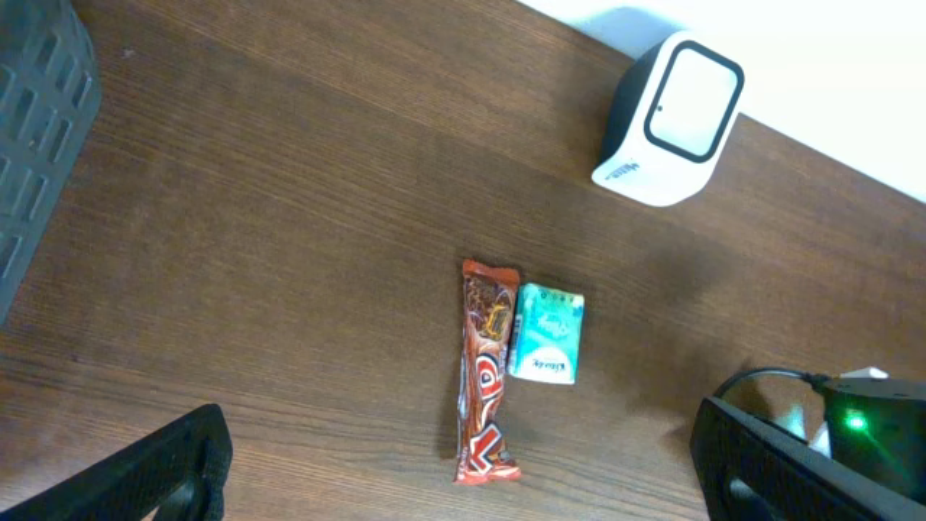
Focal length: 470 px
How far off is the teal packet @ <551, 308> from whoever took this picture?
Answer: 38.1 cm
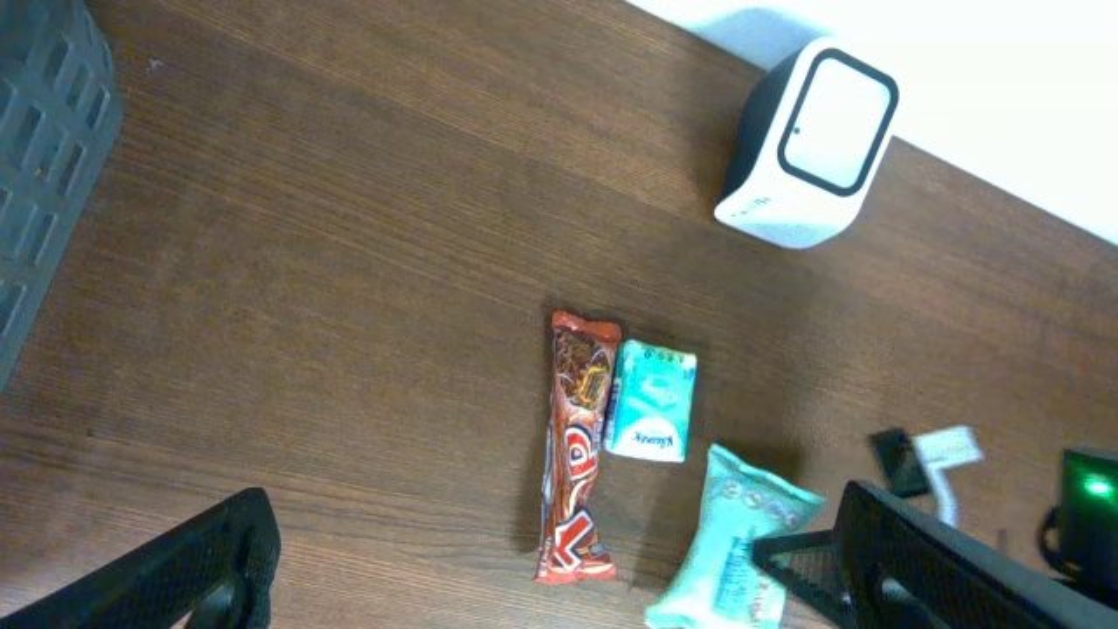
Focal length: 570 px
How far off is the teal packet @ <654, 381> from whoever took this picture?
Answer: 37.8 cm
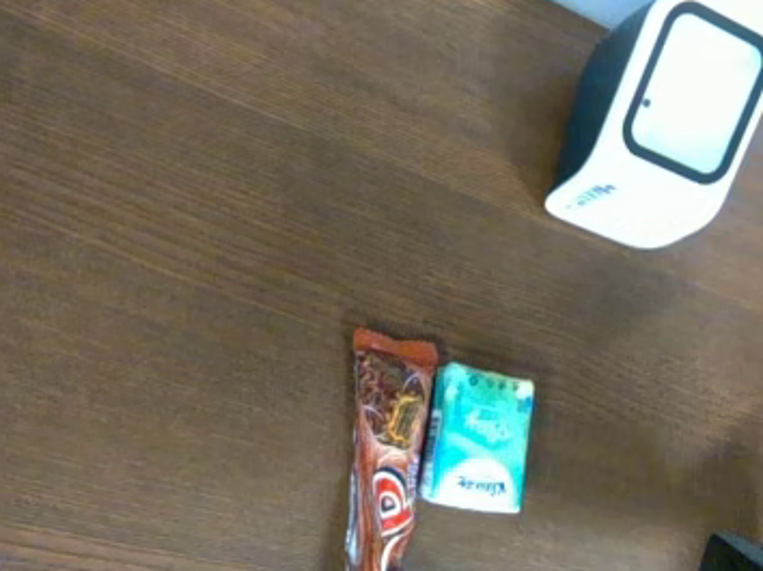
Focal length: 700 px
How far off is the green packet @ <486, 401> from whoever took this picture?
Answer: 38.1 cm
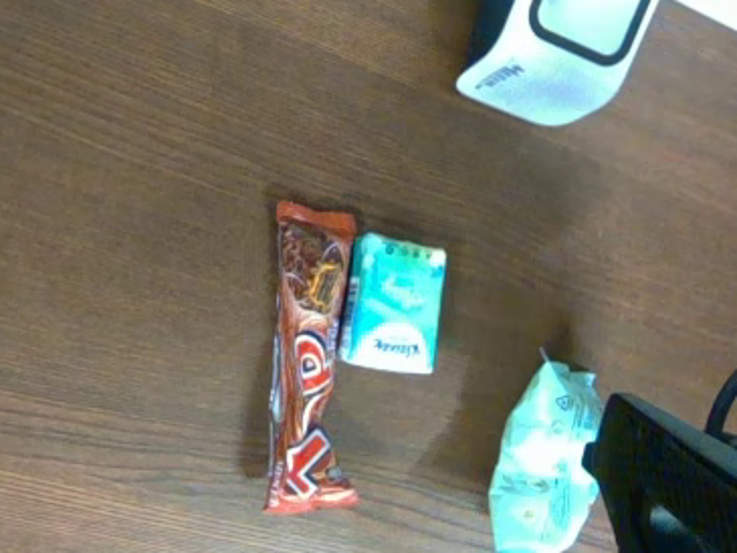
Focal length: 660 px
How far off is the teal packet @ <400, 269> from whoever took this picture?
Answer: 38.2 cm
